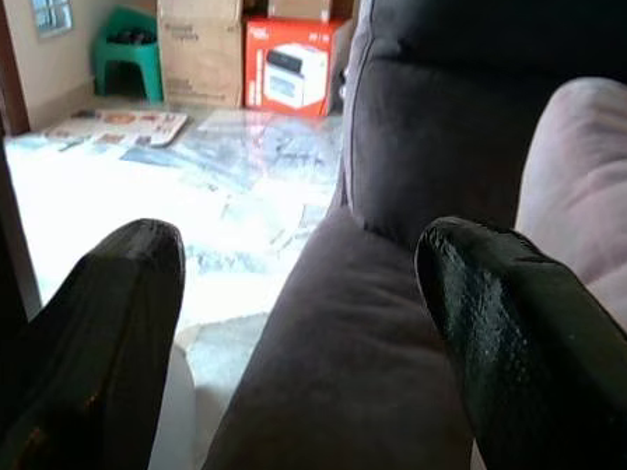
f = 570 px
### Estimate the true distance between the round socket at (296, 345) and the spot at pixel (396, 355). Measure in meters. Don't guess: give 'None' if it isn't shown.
None

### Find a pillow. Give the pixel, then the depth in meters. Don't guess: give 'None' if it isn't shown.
(615, 220), 0.291 metres

